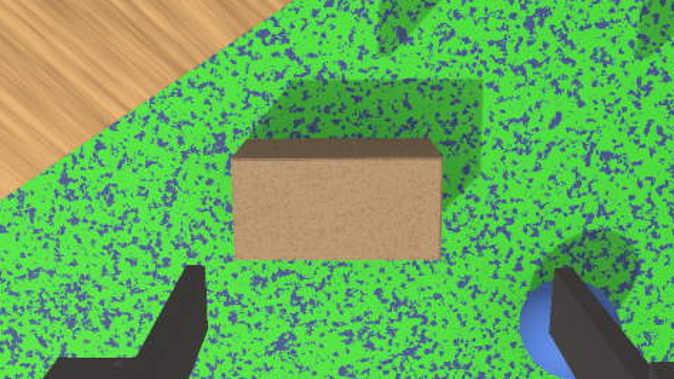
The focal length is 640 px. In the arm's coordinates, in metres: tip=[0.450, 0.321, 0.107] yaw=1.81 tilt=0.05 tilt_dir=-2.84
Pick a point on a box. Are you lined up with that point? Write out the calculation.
Box: pixel (337, 200)
Going straight down, the gripper lands at: (369, 222)
Offset right in the image ≈ -0.012 m
Offset up in the image ≈ 0.009 m
Image right, in the arm's axes = (cos(yaw), sin(yaw)) = (cos(1.81), sin(1.81)) = (-0.237, 0.972)
Image up, in the arm's axes = (-sin(yaw), cos(yaw)) = (-0.972, -0.237)
Move = offset right * image right + offset up * image up = -0.012 * (-0.237, 0.972) + 0.009 * (-0.972, -0.237) = (-0.006, -0.014) m
Goal = tip + move = (0.450, 0.321) + (-0.006, -0.014) = (0.444, 0.307) m
Length of the move = sqrt((-0.006)^2 + (-0.014)^2) = 0.015 m
Lined up (within 0.02 m)? 0.015 < 0.02, so yes
